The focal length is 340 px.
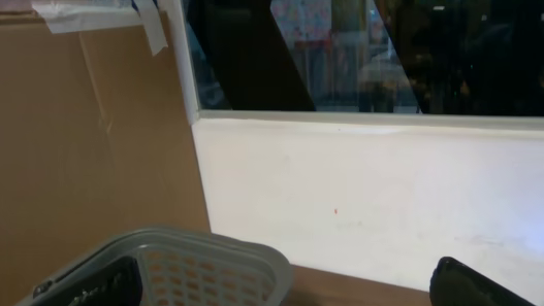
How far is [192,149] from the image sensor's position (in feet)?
2.659

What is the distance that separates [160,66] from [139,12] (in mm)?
107

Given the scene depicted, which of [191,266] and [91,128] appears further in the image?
[91,128]

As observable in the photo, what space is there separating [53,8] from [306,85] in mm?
452

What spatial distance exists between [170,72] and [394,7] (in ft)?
1.531

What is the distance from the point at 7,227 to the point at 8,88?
190 mm

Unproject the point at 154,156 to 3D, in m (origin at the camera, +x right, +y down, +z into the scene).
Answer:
(-0.243, 0.006, 0.701)

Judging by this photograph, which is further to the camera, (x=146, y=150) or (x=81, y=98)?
(x=146, y=150)

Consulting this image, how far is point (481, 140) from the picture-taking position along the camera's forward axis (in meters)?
0.565

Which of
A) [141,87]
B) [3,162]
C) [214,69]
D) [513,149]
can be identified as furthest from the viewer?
[214,69]

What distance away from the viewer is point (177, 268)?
0.521 m

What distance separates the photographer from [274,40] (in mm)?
704

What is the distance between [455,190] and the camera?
610 mm

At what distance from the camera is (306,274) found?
792 millimetres

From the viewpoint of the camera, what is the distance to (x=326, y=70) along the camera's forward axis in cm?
68.2

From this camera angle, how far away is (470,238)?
0.627 metres

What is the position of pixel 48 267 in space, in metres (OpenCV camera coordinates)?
(-0.342, 0.175, 0.517)

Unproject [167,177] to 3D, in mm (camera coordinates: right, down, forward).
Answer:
(-227, 54, 739)

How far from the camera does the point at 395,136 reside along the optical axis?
62.3 centimetres

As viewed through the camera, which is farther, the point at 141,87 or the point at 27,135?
the point at 141,87

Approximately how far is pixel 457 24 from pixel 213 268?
56.7 centimetres

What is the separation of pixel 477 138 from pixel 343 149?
0.239m

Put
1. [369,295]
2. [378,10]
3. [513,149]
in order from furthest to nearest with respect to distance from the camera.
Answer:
1. [369,295]
2. [378,10]
3. [513,149]
